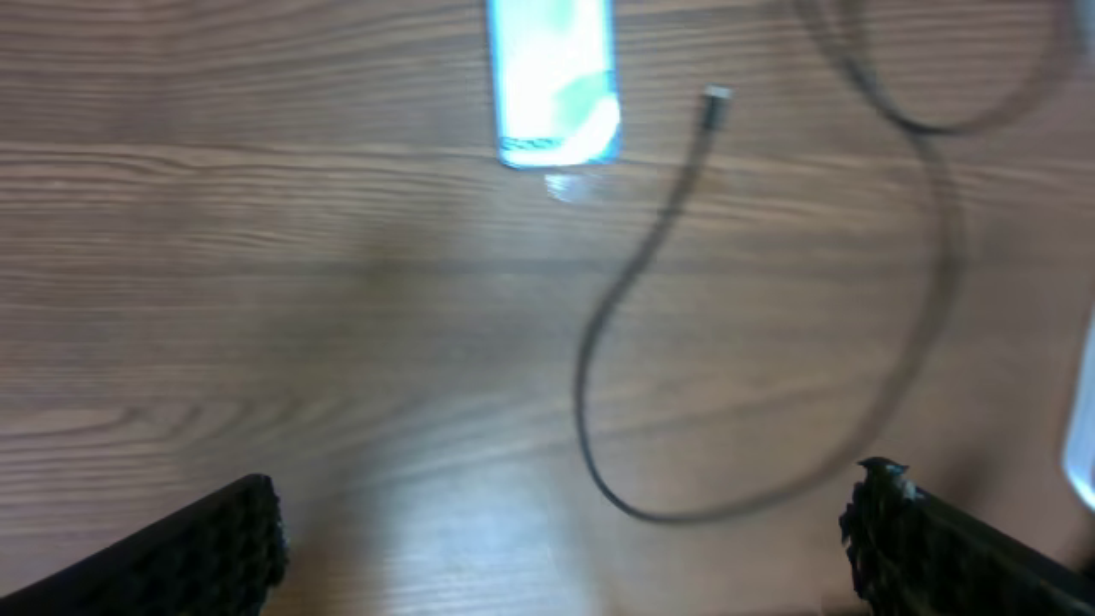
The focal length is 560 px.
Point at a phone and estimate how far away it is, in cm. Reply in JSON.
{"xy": [556, 96], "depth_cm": 35.5}
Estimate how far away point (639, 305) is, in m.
0.392
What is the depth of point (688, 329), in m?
0.401
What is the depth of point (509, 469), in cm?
39.5
